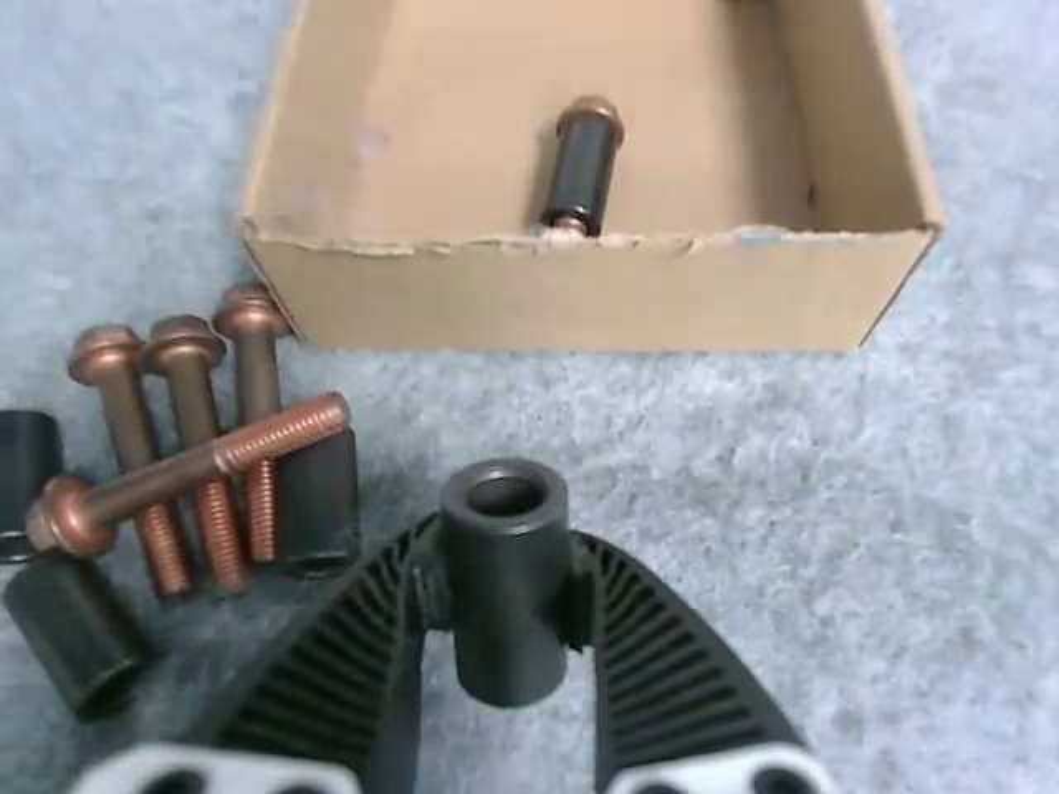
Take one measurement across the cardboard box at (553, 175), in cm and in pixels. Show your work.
True span ≈ 15.3 cm
Edges: (250, 175), (932, 175)
Span in the image = 932 − 250 = 682 px
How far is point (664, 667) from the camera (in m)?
0.09
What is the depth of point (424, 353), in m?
0.21
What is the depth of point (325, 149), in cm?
21.1
